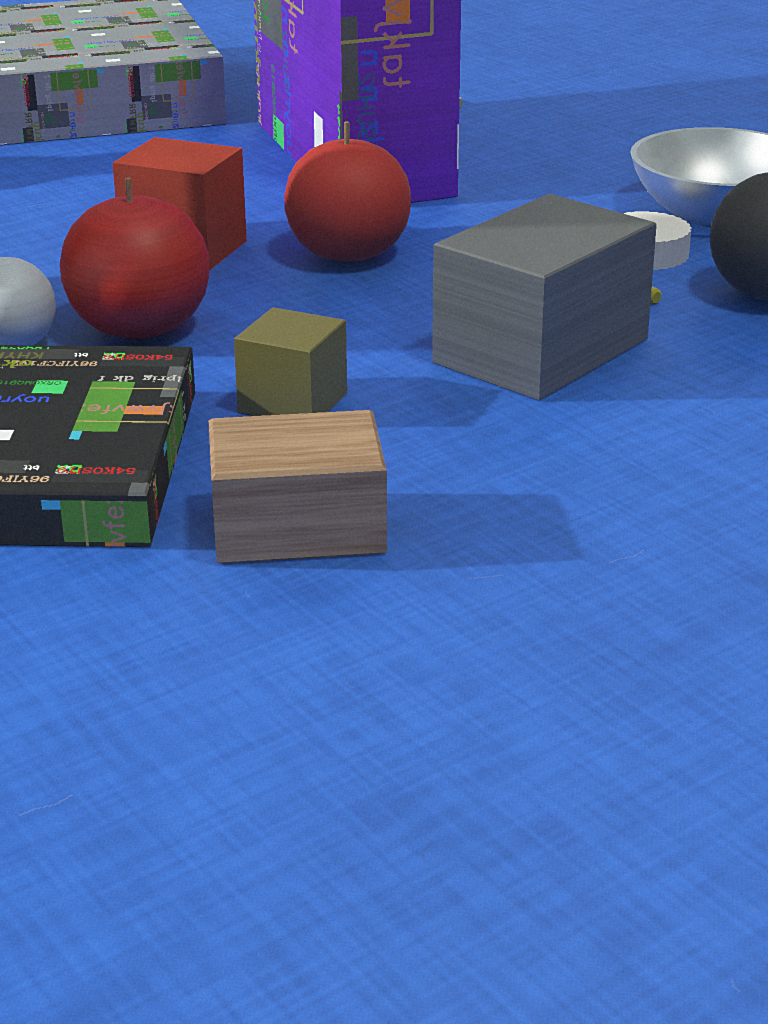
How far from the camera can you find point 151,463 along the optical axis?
0.600 meters

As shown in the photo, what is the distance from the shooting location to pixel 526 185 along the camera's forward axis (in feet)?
2.988

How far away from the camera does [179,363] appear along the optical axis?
2.201 ft

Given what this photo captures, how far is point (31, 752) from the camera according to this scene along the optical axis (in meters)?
0.495

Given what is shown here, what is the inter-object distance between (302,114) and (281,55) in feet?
0.138

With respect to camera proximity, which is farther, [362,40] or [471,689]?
[362,40]

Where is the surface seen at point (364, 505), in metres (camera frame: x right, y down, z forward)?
(-0.007, -0.002, 0.576)

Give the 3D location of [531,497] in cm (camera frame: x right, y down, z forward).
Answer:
(5.3, -0.5, 62.2)

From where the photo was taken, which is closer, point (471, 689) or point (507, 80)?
point (471, 689)

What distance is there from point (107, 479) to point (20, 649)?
76mm

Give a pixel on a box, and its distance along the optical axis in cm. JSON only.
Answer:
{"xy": [542, 294], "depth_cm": 66.6}

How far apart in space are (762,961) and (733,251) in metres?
0.402

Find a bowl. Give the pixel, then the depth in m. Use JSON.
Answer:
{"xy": [698, 163], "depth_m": 0.897}

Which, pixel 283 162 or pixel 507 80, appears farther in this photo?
pixel 507 80

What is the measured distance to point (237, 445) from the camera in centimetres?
58.3

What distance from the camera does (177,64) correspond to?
0.979 meters

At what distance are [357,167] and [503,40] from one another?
0.421 meters

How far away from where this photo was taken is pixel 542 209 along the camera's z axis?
726 millimetres

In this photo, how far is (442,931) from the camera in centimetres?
43.1
